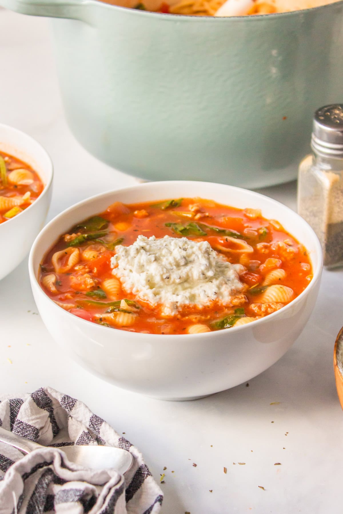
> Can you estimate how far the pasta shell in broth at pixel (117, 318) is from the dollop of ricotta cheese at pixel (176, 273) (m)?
Just about 0.043m.
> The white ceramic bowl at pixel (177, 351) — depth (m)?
I'd estimate 0.427m.
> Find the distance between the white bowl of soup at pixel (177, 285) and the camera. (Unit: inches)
Somewhere near 18.9in.
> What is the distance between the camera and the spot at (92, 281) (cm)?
49.4cm, roughly.
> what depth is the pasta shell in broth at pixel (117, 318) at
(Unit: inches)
About 18.1in.
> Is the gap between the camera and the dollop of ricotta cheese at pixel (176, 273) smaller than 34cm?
No
